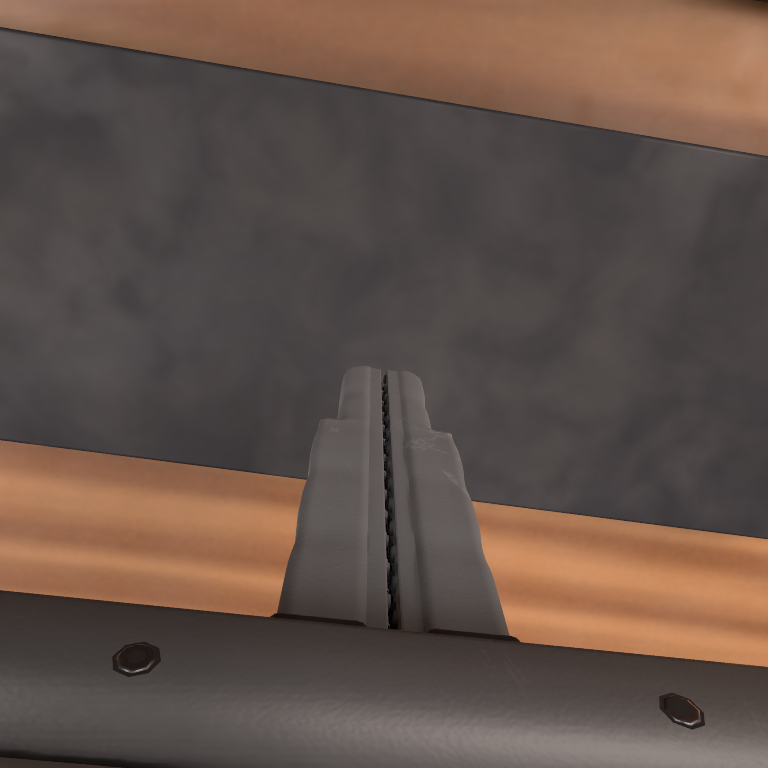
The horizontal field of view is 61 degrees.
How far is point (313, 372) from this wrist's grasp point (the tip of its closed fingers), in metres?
0.084

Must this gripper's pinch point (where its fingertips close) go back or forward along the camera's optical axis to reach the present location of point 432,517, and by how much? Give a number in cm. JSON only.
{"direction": "back", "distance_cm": 8.6}

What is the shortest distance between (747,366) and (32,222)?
0.308 metres

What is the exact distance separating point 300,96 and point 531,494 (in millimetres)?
200

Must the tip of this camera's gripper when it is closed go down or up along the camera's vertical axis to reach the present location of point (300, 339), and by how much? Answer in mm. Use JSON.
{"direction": "up", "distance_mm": 25}

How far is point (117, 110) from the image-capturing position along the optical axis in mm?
249

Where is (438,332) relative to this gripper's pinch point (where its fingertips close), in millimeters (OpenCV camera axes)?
(25, -28, 72)

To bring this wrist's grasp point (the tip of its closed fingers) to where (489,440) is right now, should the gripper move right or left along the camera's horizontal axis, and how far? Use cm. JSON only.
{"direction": "right", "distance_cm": 5.0}

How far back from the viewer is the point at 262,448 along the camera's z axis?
298 millimetres

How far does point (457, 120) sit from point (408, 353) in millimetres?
96

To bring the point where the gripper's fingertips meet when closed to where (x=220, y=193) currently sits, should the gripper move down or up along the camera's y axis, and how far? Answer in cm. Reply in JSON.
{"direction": "up", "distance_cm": 8.2}

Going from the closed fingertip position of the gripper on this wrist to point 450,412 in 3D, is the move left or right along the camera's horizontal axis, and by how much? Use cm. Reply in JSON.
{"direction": "right", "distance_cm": 3.2}

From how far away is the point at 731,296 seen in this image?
276 millimetres

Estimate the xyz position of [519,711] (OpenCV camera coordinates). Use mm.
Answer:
(14, 34, 68)

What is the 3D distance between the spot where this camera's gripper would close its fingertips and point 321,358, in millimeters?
81

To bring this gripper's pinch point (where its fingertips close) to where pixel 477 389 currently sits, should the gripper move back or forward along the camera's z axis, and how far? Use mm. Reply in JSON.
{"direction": "forward", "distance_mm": 81}

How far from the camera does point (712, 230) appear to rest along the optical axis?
0.267 meters

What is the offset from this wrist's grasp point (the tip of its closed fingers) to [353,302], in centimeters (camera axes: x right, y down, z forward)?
(-1.1, -4.1, 6.7)

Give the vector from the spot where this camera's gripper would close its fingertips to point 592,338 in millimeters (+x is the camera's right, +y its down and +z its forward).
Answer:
(92, -26, 74)

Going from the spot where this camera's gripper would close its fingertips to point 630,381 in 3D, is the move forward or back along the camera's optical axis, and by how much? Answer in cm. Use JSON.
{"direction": "forward", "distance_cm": 8.1}
